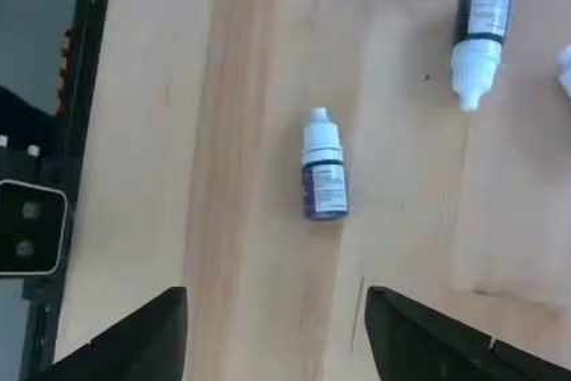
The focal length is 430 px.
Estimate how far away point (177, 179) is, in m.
0.217
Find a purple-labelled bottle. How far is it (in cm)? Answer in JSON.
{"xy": [323, 179], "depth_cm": 17.9}
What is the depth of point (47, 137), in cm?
23.9
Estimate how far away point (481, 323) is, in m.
0.175
